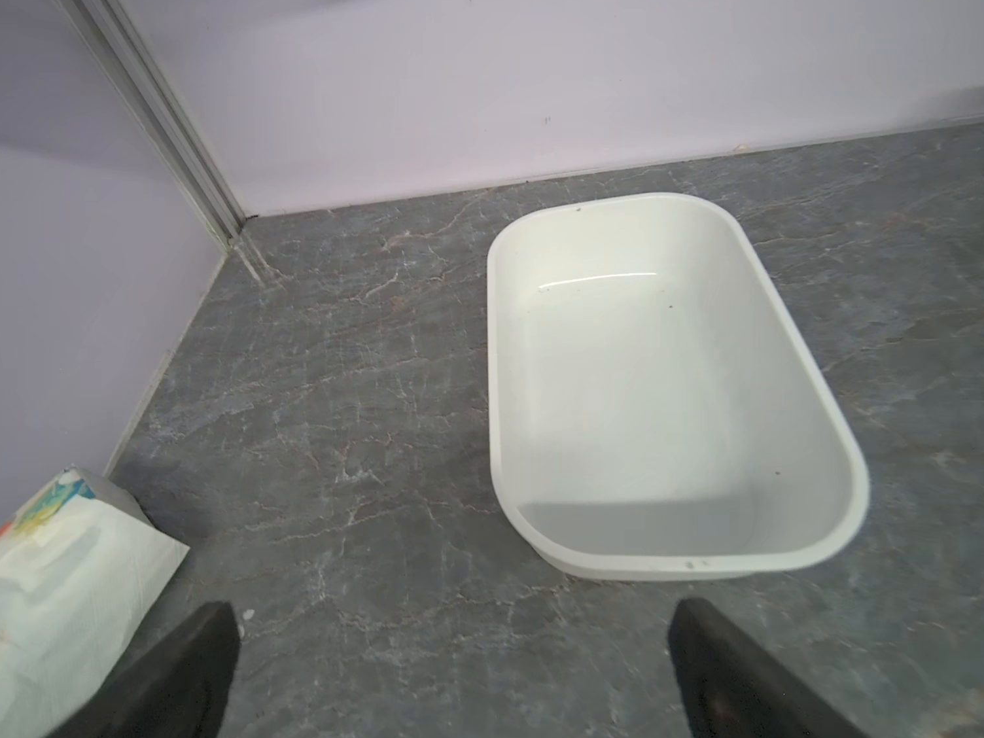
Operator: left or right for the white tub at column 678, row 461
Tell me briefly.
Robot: My answer: right.
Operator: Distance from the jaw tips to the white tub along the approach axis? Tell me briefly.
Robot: About 15.7 cm along the axis.
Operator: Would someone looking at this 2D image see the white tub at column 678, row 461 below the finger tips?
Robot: No.
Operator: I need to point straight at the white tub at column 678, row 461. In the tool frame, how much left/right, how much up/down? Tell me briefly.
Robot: Move 14.6 cm to the right and 7.6 cm down.
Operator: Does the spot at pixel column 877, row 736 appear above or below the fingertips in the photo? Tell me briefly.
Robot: The spot at pixel column 877, row 736 appears below the fingertips in the photo.
